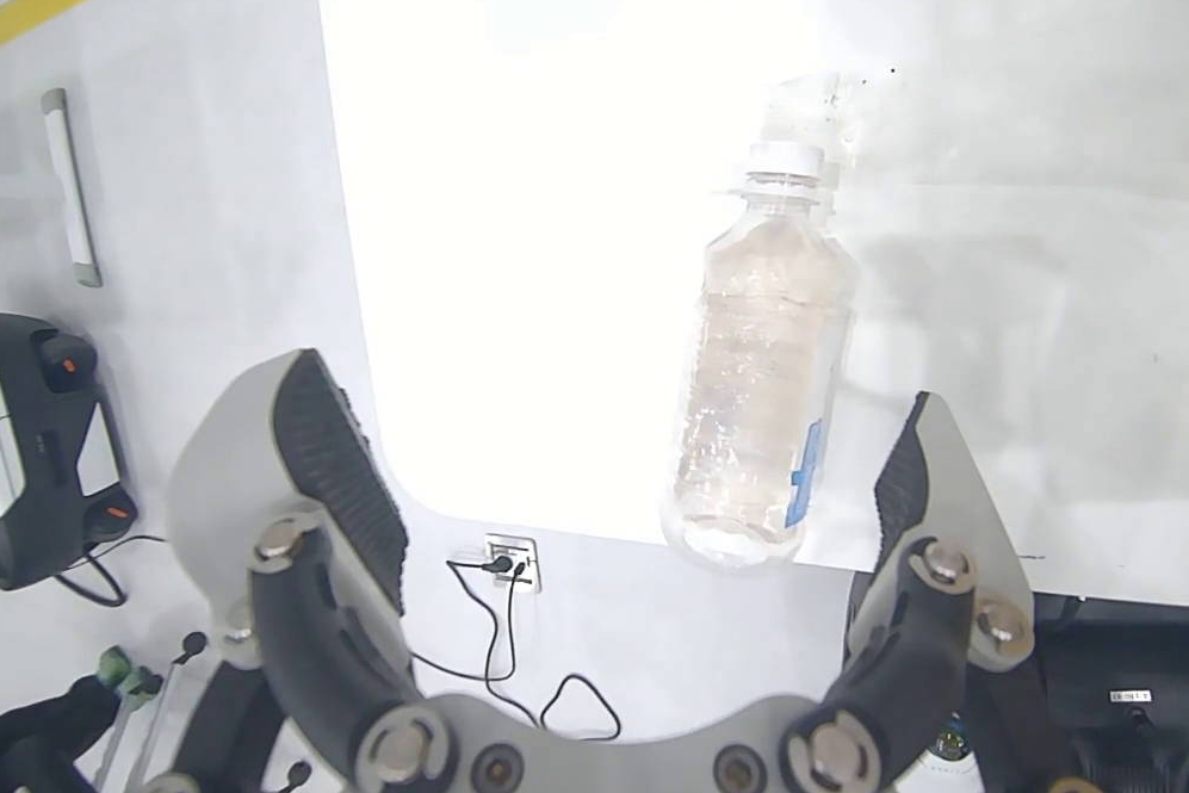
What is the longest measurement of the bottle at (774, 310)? From one end to the other, the bottle at (774, 310) is roughly 19 cm.
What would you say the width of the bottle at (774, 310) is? The bottle at (774, 310) measures 6 cm across.
